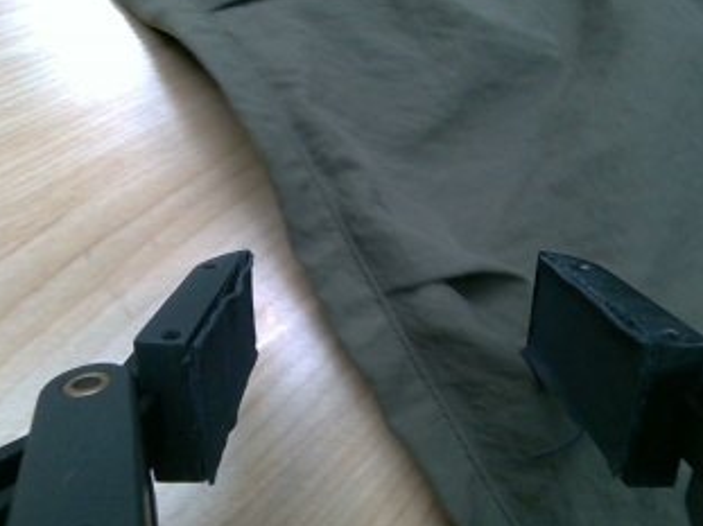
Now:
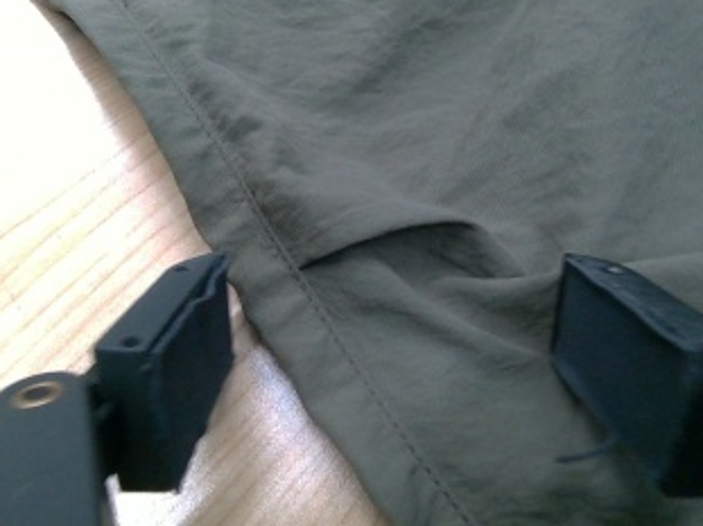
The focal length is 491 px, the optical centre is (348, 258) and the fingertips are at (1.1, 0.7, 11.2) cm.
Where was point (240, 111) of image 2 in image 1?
[340, 152]
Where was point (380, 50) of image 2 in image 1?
[447, 106]
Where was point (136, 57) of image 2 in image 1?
[249, 93]
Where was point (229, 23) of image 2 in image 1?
[322, 69]
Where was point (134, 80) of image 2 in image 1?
[249, 114]
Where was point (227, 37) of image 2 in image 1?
[321, 82]
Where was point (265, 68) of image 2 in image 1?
[349, 112]
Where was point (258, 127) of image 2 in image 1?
[355, 168]
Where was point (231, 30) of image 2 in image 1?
[325, 76]
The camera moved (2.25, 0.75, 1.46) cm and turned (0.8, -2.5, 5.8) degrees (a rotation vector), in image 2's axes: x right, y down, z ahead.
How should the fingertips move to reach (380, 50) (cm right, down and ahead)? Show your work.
In image 1: (447, 106)
Lens distortion: small
Without the rotation = (447, 106) rotated by (-0.8, 2.5, -5.8) degrees = (453, 102)
Shift in x = 453 − 380 = 73 px
Pixels from centre = 453 − 348 = 105 px
Depth = (focal length × move right − pixels from centre × move ahead) ÷ shift = (491 × 2.25 − 105 × 1.46) ÷ 73 = (1104.75 − 153.3) ÷ 73 = 951.45 ÷ 73 = 13.0 cm
Right of the camera = (x − centre x) × depth ÷ focal length = (380 − 348) × 13.0 ÷ 491 = 0.8 cm
Down from the camera = (y − centre y) × depth ÷ focal length = (50 − 258) × 13.0 ÷ 491 = -5.5 cm
Offset = (right, down, depth) − fingertips = (0.8, -5.5, 13.0) − (1.1, 0.7, 11.2) = (-0.3, -6.2, 1.8) cm
Between the fingers? no
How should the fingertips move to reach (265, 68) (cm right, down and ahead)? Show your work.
In image 1: (349, 112)
Lens distortion: small
Without the rotation = (349, 112) rotated by (-0.8, 2.5, -5.8) degrees = (356, 119)
Shift in x = 356 − 265 = 91 px
Pixels from centre = 356 − 348 = 8 px
Depth = (focal length × move right − pixels from centre × move ahead) ÷ shift = (491 × 2.25 − 8 × 1.46) ÷ 91 = (1104.75 − 11.68) ÷ 91 = 1093.07 ÷ 91 = 12.0 cm
Right of the camera = (x − centre x) × depth ÷ focal length = (265 − 348) × 12.0 ÷ 491 = -2.0 cm
Down from the camera = (y − centre y) × depth ÷ focal length = (68 − 258) × 12.0 ÷ 491 = -4.6 cm
Offset = (right, down, depth) − fingertips = (-2.0, -4.6, 12.0) − (1.1, 0.7, 11.2) = (-3.1, -5.3, 0.8) cm
Between the fingers? no
